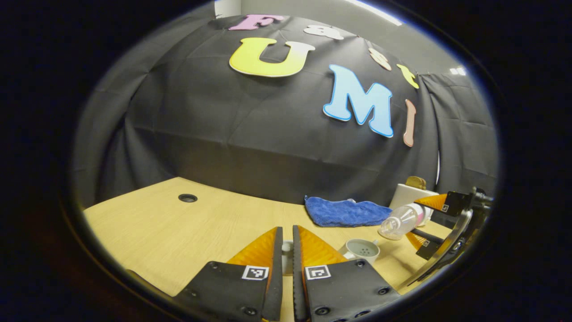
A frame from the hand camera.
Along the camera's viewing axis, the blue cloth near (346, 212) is 0.430 m out.
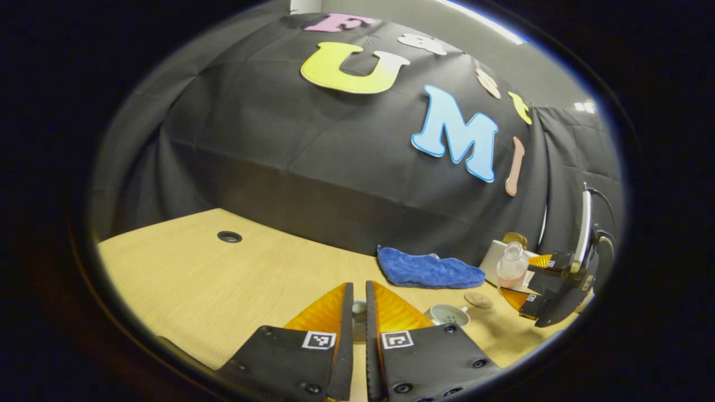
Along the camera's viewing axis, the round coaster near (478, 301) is 0.308 m out.
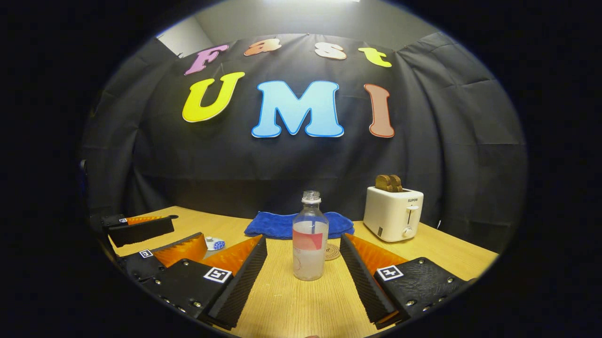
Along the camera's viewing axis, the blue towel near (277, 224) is 0.452 m out.
